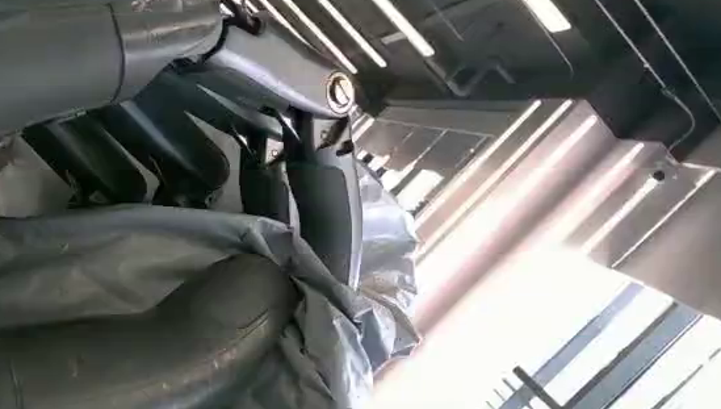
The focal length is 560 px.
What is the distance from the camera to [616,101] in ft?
11.688

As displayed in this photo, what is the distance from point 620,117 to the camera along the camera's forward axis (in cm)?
356.7

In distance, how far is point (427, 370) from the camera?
329.3 centimetres

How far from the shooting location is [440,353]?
10.843 ft

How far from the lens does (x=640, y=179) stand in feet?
11.343

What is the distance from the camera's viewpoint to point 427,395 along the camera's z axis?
3290 millimetres
